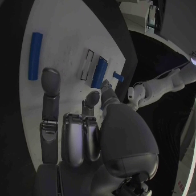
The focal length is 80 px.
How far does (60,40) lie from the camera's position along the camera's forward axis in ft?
0.343

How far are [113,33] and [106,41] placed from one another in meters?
0.041

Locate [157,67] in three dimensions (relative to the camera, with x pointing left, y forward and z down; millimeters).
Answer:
(-968, 1020, -418)

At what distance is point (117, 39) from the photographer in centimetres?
23.7

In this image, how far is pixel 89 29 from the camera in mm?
139

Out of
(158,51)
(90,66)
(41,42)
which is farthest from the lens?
(158,51)

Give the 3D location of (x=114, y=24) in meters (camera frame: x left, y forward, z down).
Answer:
(-0.051, 0.195, -0.181)

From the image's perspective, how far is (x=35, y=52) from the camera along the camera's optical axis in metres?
0.072

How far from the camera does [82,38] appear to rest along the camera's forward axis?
0.137m

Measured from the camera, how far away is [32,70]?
78 millimetres

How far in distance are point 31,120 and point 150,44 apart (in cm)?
162.9

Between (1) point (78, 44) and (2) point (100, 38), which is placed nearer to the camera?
(1) point (78, 44)

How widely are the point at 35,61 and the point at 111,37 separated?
21.1 centimetres

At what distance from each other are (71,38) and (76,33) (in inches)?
0.52

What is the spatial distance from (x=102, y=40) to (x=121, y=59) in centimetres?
16.9

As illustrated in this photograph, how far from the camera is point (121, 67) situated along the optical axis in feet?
1.163

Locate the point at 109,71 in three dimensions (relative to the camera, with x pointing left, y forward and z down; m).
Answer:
(-0.041, 0.262, -0.075)

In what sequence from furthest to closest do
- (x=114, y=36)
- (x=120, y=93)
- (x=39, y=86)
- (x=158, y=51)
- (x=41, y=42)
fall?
(x=158, y=51) → (x=120, y=93) → (x=114, y=36) → (x=39, y=86) → (x=41, y=42)

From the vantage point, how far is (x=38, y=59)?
79 mm

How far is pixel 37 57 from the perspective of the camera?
77 mm

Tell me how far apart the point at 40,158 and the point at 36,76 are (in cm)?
18.1

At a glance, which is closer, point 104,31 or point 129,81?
point 104,31

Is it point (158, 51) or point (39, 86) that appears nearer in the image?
point (39, 86)
